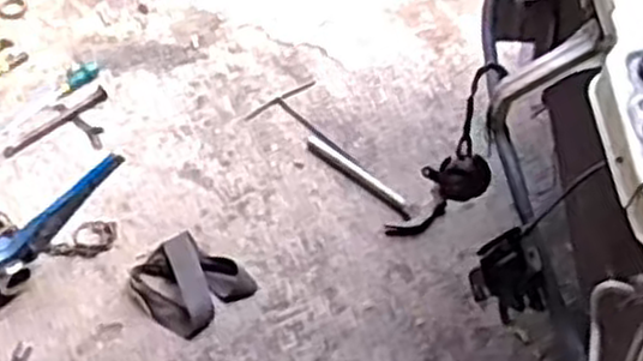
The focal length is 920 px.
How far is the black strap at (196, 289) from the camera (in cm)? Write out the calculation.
Edges: (153, 320), (234, 260)
True size ~ 18.7 cm
Apparent size = sqrt((234 - 153)**2 + (320 - 260)**2) = 101 px
Distance from the camera = focal length * true size / apparent size = 920 * 18.7 / 101 = 170.3 cm
